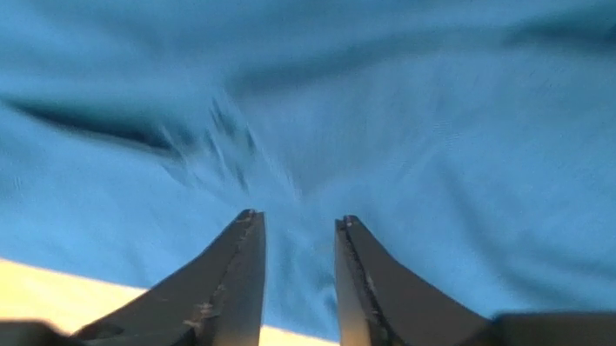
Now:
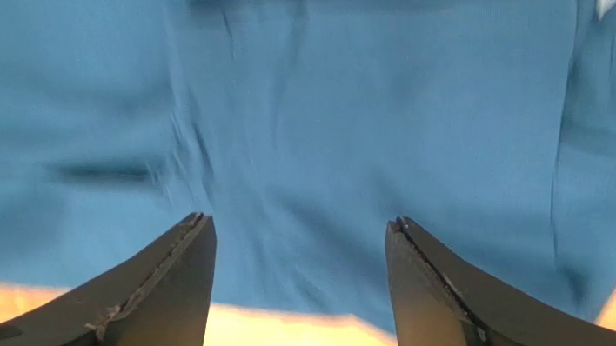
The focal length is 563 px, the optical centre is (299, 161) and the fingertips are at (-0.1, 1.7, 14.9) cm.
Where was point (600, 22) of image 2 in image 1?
out of view
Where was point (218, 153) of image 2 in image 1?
[272, 150]
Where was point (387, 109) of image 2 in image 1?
[492, 140]
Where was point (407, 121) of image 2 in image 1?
[510, 151]
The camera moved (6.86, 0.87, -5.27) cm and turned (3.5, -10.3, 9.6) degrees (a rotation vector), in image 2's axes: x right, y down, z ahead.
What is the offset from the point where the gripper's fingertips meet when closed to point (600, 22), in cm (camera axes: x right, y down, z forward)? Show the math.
Same point in image 1: out of view, so can't triangulate
Depth by eye ≈ 23.7 cm
Right of the camera = (x − centre x) × depth / focal length = (600 − 299) × 23.7 / 563 = 12.7 cm
Down from the camera = (y − centre y) × depth / focal length = (22 − 161) × 23.7 / 563 = -5.9 cm
Offset = (right, down, depth) − fingertips = (12.7, -5.9, 23.7) − (-0.1, 1.7, 14.9) = (12.8, -7.6, 8.8) cm
Is that point where the fingertips would close? no
